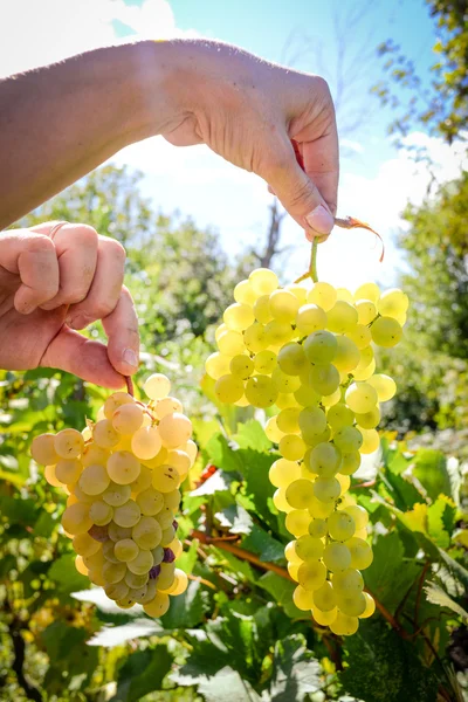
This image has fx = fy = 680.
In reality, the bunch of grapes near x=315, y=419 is 10 centimetres wide.
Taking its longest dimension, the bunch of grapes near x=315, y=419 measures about 20 centimetres.
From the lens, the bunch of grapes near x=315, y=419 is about 37 centimetres away.
